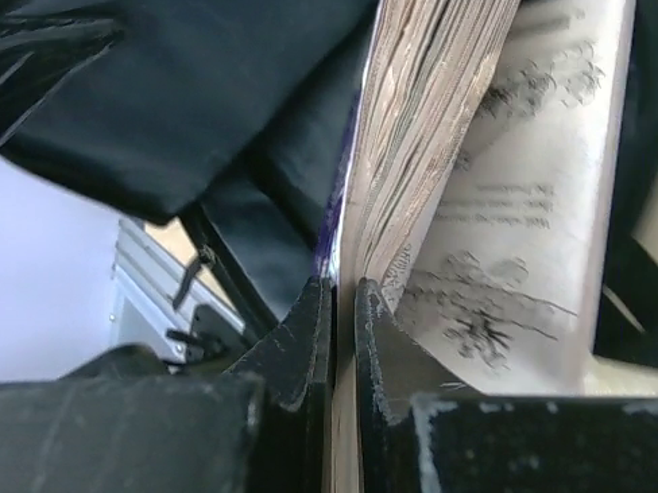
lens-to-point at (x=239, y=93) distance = 28.4 cm
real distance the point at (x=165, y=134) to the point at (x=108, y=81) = 5.2 cm
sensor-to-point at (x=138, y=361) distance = 39.2 cm
